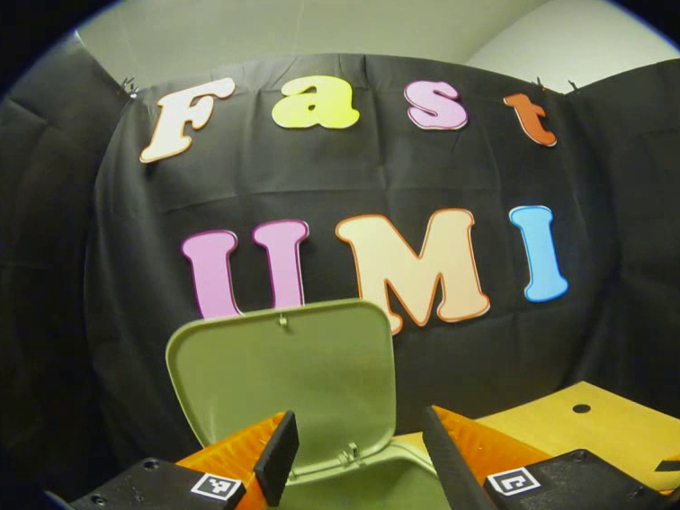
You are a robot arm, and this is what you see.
Estimate the depth separation of point (x=191, y=263) relative to point (x=231, y=460). [cm] Answer in JSON. -> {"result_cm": 51}
Pick the farther one: the lid at (x=290, y=376) or point (x=525, y=339). Answer in JSON. -> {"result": "point (x=525, y=339)"}
How far is point (x=568, y=192) from me, looking through this camera, in cm? Answer in JSON. -> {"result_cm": 66}
